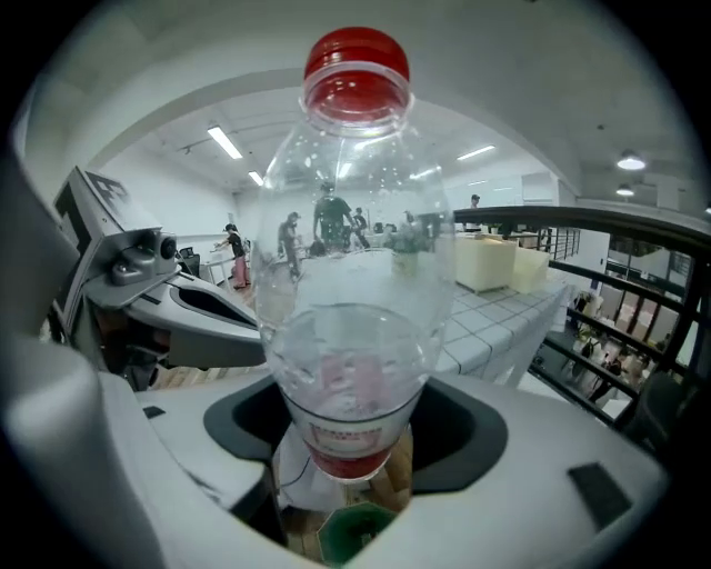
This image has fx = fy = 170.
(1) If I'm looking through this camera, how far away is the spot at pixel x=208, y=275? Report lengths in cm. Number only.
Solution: 332.6
